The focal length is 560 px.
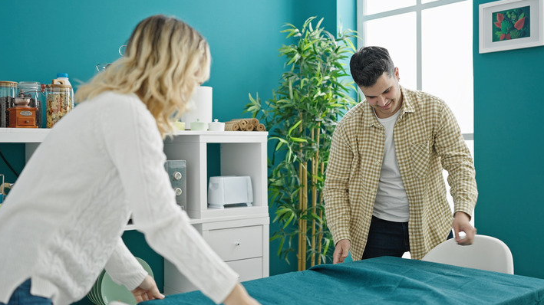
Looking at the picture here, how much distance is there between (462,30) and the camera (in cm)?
370

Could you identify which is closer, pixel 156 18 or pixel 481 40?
pixel 156 18

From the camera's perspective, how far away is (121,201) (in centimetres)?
120

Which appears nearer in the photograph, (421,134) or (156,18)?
(156,18)

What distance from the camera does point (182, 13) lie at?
364cm

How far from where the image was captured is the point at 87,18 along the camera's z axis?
10.7 ft

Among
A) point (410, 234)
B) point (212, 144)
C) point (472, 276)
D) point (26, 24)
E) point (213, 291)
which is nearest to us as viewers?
point (213, 291)

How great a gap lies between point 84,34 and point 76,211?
236cm

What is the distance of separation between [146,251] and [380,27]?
2.35 m

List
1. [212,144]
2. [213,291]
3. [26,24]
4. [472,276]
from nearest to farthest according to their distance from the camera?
[213,291] < [472,276] < [26,24] < [212,144]

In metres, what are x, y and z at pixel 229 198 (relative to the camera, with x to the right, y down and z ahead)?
(-0.25, 0.27, 3.34)

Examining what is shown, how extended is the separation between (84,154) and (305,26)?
302 centimetres

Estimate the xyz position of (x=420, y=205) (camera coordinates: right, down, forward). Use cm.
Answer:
(61, 22, 230)

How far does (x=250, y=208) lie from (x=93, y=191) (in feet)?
7.33

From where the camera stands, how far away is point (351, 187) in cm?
246

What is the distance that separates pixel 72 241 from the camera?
1.16 meters

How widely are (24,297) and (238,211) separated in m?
2.21

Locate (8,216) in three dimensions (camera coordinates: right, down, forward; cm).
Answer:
(-54, 13, 114)

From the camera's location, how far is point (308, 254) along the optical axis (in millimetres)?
4092

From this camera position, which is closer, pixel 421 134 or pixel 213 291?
pixel 213 291

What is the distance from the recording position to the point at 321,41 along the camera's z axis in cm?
381

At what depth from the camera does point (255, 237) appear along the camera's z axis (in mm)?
3380

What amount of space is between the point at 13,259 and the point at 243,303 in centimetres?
46
